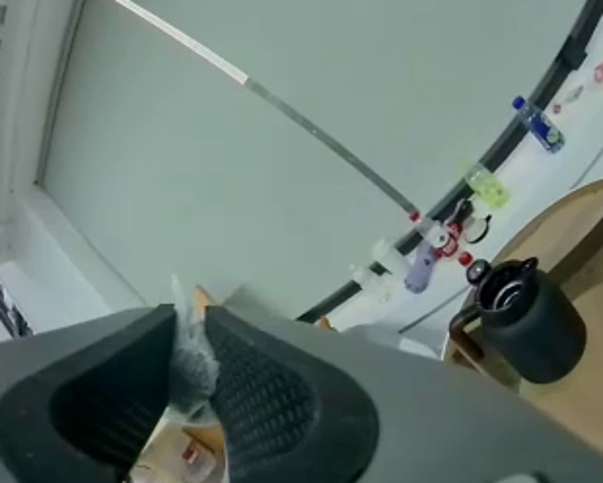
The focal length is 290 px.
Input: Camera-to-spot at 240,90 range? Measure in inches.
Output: 43.1
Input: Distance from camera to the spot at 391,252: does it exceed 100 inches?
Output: No
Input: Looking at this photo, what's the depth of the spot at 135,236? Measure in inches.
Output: 66.1
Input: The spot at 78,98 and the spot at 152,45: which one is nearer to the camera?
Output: spot at 152,45
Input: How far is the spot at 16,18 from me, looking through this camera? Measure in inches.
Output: 31.2
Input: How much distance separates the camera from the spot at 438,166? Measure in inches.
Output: 43.0
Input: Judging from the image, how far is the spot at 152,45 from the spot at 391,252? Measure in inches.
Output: 54.7
